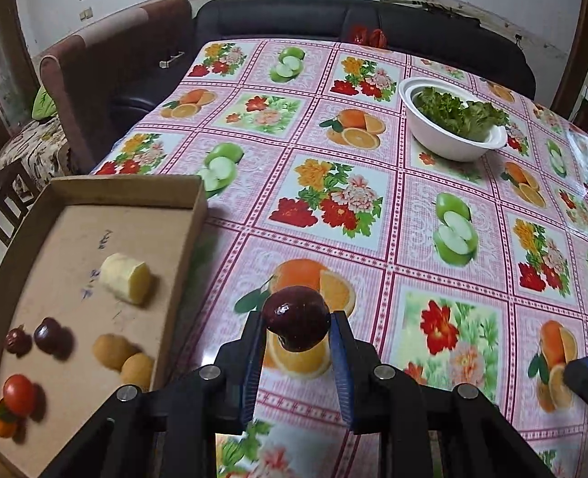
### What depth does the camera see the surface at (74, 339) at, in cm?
16.2 cm

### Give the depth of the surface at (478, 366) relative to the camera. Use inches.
6.3 in

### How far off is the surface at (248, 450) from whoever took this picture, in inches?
5.3 in

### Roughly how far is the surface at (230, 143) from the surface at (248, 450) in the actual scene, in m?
0.297 m

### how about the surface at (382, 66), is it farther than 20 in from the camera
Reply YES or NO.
NO

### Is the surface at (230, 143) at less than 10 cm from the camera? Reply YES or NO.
NO

